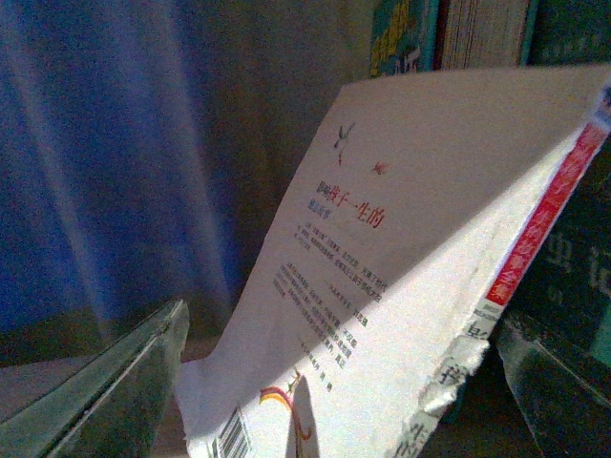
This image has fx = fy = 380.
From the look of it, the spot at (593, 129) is 74 mm from the camera.
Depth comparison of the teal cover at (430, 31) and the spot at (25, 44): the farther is the spot at (25, 44).
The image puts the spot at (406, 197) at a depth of 119 mm.
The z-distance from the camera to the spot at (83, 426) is 62 mm.
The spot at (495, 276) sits 82 mm from the camera.
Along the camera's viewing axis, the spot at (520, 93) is 90 mm out.
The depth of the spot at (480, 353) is 86 mm.
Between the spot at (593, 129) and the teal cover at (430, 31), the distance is 109 mm.
